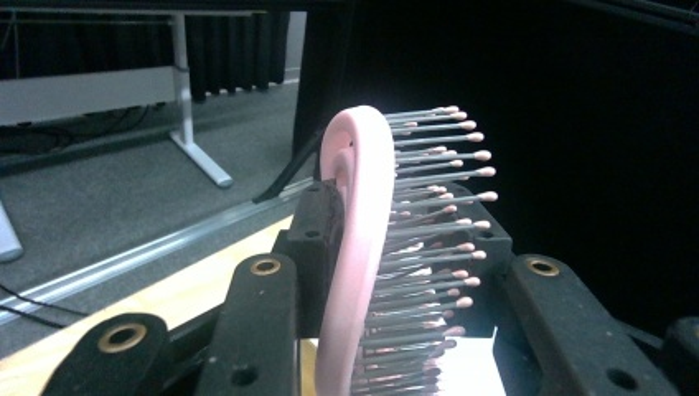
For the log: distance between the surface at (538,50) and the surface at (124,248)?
1.38 metres
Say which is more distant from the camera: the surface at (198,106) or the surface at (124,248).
That's the surface at (198,106).
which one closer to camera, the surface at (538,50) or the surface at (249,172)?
The surface at (538,50), it seems.
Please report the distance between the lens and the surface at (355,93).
About 1.31 metres from the camera.
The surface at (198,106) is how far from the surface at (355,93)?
Roughly 1.21 metres.
